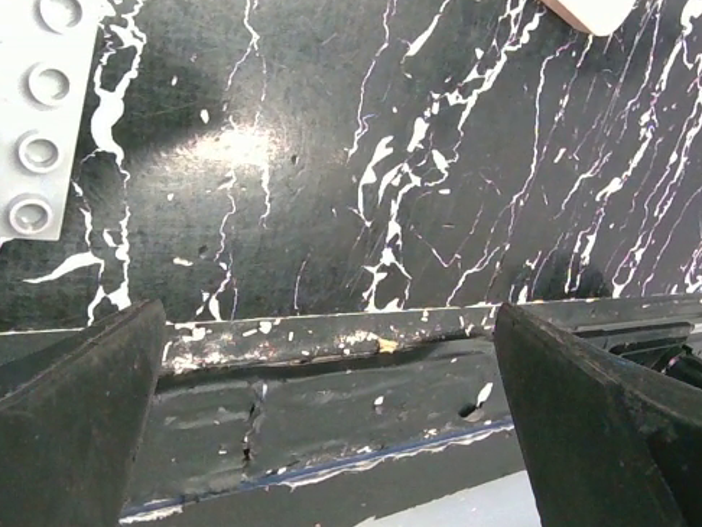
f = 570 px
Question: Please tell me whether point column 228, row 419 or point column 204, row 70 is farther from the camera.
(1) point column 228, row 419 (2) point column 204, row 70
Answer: 1

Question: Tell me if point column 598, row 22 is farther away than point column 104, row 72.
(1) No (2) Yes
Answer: 2

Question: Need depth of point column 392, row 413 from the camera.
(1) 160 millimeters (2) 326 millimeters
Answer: 2

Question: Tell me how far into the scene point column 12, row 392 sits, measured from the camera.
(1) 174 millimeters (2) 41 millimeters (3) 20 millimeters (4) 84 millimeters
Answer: 4

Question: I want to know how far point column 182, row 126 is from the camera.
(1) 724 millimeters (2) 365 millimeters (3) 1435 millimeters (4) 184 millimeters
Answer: 4

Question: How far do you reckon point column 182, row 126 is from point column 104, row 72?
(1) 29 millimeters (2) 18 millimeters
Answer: 1

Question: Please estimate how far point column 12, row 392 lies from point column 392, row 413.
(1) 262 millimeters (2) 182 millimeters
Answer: 1

